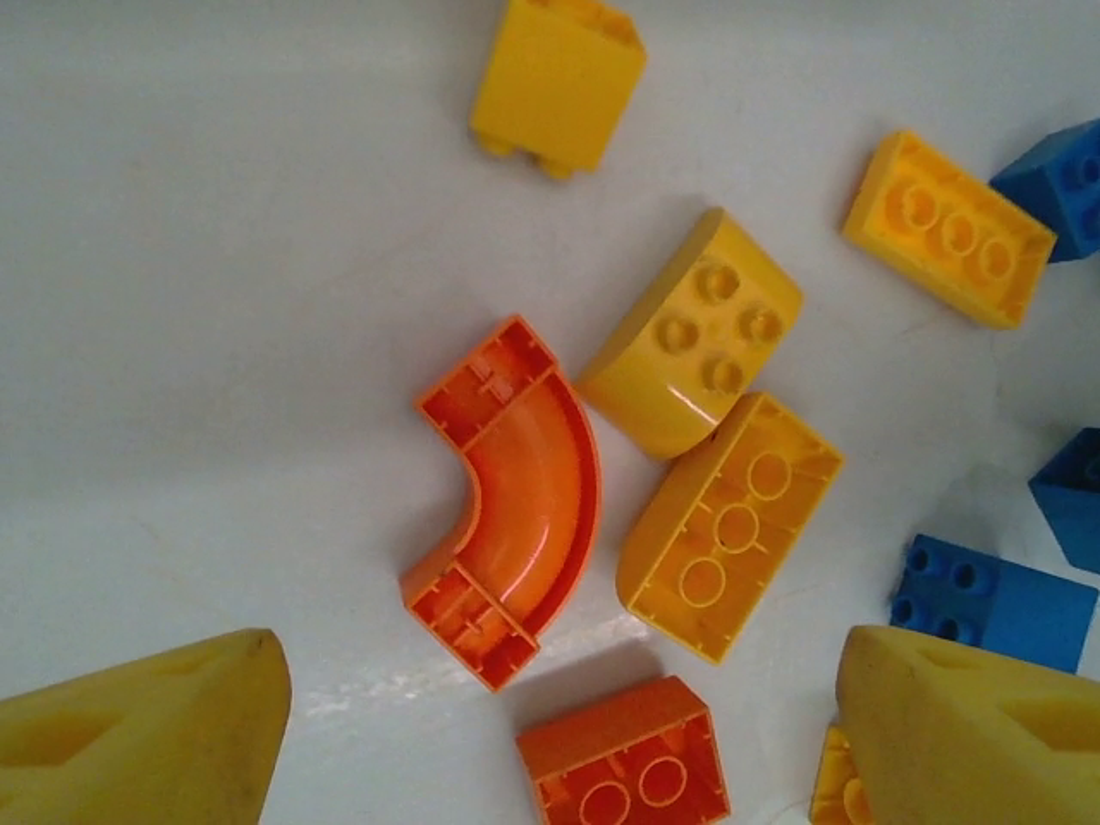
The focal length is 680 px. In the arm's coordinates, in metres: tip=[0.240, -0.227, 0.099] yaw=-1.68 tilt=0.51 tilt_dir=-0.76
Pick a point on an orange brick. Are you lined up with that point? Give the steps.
Orange brick: pixel (623, 757)
Spot straight below the gripper: (467, 547)
Gap right in the picture: about 0.039 m
Gap up in the picture: about -0.058 m
Picture right, in the arm's axes = (cos(yaw), sin(yaw)) = (cos(-1.68), sin(-1.68)) = (-0.109, -0.994)
Picture up, in the arm's axes = (-sin(yaw), cos(yaw)) = (0.994, -0.109)
Move = gap right * picture right + gap up * picture up = 0.039 * (-0.109, -0.994) + (-0.058) * (0.994, -0.109) = (-0.062, -0.032) m
Target = tip + move = (0.240, -0.227) + (-0.062, -0.032) = (0.178, -0.259) m
Distance to move = sqrt((-0.062)^2 + (-0.032)^2) = 0.070 m
Lined up (within 0.02 m)? 0.070 >= 0.02, so no
